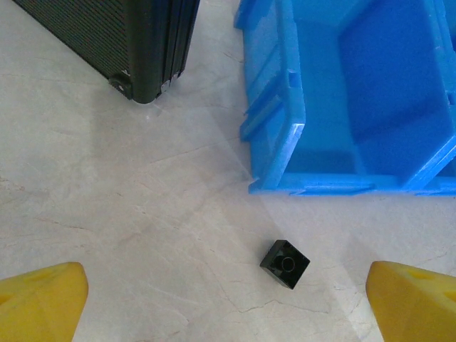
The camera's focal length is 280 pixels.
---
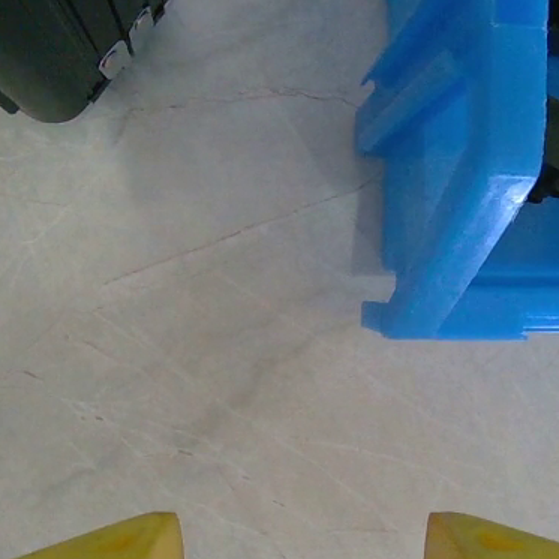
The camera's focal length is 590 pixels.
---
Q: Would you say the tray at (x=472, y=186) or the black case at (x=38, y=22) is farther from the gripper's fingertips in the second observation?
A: black case
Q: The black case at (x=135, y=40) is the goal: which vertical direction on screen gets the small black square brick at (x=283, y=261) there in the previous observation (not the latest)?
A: up
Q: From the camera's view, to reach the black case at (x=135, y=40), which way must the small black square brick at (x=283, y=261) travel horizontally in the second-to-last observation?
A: left
